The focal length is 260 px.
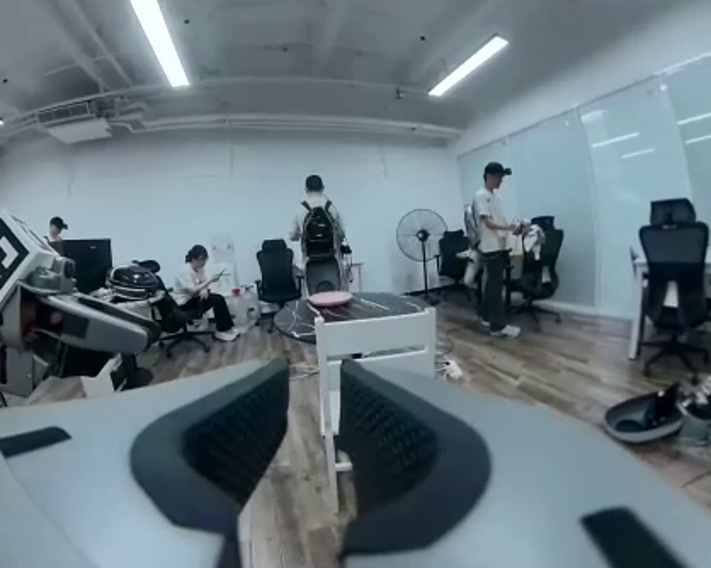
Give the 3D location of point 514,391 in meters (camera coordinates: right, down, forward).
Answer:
(1.047, 0.725, 1.590)

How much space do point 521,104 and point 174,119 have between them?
4.499 m

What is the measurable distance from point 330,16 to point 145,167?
10.212ft

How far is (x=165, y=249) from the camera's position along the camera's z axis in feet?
9.284

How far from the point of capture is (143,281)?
153.1 cm

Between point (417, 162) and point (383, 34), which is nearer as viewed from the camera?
point (383, 34)

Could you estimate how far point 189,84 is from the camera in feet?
5.642

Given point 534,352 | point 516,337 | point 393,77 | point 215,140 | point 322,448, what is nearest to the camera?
point 322,448

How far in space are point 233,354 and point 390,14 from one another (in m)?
4.157

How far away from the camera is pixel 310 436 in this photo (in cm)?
135.2

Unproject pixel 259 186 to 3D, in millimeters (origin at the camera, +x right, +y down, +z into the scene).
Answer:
(-1306, -1333, 3199)

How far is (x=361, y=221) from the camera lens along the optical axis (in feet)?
12.435

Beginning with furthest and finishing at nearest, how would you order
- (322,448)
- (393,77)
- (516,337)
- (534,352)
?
(393,77) → (516,337) → (534,352) → (322,448)

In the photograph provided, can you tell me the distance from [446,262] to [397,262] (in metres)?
0.762

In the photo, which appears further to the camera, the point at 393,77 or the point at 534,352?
the point at 393,77

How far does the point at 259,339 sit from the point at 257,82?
2.887 metres

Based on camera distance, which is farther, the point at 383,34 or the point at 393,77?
the point at 393,77

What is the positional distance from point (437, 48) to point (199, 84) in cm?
308.0

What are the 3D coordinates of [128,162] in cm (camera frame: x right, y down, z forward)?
(-309.5, -159.0, 245.1)

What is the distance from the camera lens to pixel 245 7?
5.244 ft

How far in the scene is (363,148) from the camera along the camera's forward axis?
3672 mm

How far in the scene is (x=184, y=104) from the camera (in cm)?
249.9

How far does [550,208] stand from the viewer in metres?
2.783
